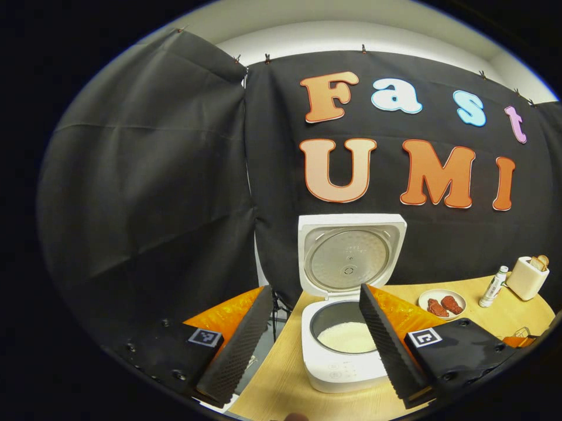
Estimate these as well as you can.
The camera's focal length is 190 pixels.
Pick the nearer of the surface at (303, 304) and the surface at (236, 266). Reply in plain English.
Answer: That would be the surface at (303, 304).
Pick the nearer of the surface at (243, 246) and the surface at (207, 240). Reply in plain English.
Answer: That would be the surface at (207, 240).
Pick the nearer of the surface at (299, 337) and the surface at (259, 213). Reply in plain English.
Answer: That would be the surface at (299, 337).
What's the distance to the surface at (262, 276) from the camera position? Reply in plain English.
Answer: The camera is 1035 mm from the surface at (262, 276).
